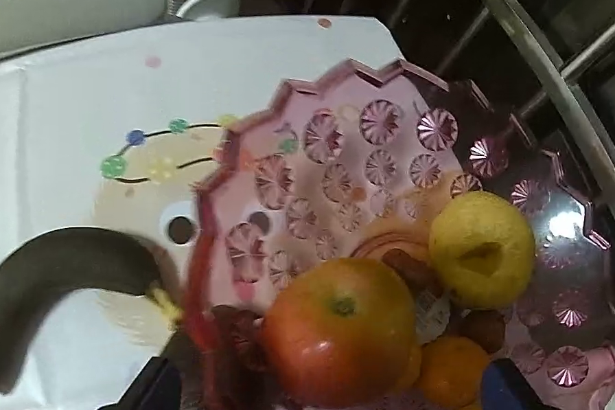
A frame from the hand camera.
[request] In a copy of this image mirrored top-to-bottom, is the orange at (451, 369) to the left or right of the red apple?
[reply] right
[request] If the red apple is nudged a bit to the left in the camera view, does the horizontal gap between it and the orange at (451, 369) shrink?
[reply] no
